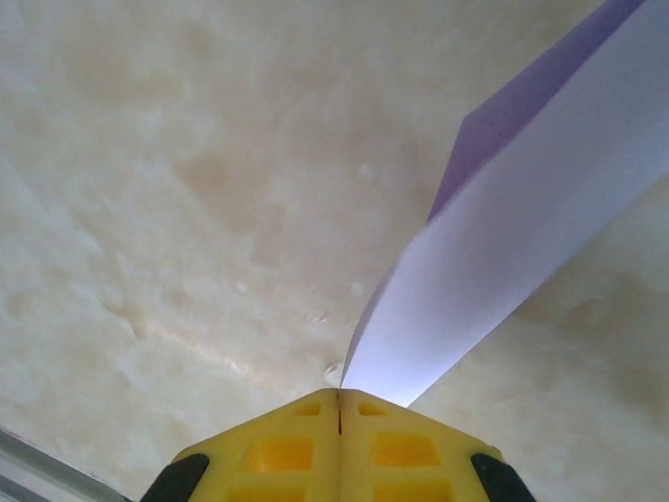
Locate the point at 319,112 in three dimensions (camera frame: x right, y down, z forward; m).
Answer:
(-0.007, -0.067, 0.192)

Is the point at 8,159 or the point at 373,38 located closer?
the point at 373,38

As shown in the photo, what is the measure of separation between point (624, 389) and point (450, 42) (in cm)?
17.2

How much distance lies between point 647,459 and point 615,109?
5.99 inches

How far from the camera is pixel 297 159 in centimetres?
19.4

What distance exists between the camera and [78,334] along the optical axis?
0.208 m

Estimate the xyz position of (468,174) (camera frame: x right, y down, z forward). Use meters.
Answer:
(0.060, -0.036, 0.184)

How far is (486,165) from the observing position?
0.591ft

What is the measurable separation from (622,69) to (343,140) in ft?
0.401

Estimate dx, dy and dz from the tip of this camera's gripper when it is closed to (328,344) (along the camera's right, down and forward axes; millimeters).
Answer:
(-3, 6, 100)

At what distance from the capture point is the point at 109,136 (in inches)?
8.06

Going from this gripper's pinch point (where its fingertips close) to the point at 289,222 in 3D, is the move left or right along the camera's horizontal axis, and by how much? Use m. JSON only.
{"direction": "left", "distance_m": 0.022}

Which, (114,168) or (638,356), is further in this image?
(114,168)

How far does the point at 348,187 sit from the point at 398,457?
136mm

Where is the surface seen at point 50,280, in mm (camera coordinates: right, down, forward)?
(-146, 13, 209)

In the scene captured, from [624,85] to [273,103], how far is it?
0.505 feet

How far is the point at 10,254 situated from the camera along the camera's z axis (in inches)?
8.34

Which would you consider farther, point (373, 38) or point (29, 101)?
point (29, 101)

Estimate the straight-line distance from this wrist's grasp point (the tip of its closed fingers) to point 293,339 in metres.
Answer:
0.104

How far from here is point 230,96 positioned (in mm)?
197

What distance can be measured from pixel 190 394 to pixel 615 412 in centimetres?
19.5

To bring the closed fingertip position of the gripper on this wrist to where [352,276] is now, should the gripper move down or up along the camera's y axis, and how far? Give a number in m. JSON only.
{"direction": "up", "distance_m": 0.026}

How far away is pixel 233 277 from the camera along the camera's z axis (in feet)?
0.650

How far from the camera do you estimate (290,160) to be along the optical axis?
7.64 inches

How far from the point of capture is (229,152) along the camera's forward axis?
19.7 cm
